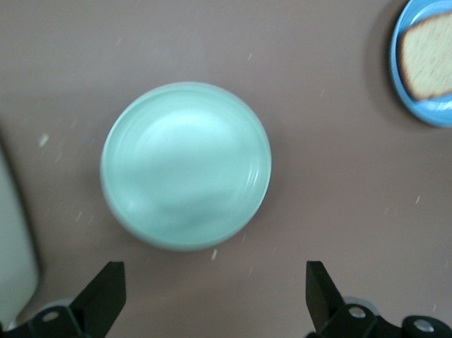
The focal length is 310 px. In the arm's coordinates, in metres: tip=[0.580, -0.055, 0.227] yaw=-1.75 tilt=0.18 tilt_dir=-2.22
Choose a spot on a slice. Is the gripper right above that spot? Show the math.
Slice: at (442, 49)
Spot straight below the gripper: (198, 170)
Gap right in the picture ≈ 0.333 m
Gap up in the picture ≈ 0.150 m
Picture right, in the arm's axes = (cos(yaw), sin(yaw)) = (cos(-1.75), sin(-1.75)) = (-0.178, -0.984)
Picture up, in the arm's axes = (-sin(yaw), cos(yaw)) = (0.984, -0.178)
Move = gap right * picture right + gap up * picture up = 0.333 * (-0.178, -0.984) + 0.150 * (0.984, -0.178) = (0.088, -0.354) m
Target = tip + move = (0.580, -0.055) + (0.088, -0.354) = (0.668, -0.409) m
Distance to move = sqrt(0.088^2 + (-0.354)^2) = 0.365 m
Lined up (within 0.02 m)? 0.365 >= 0.02, so no
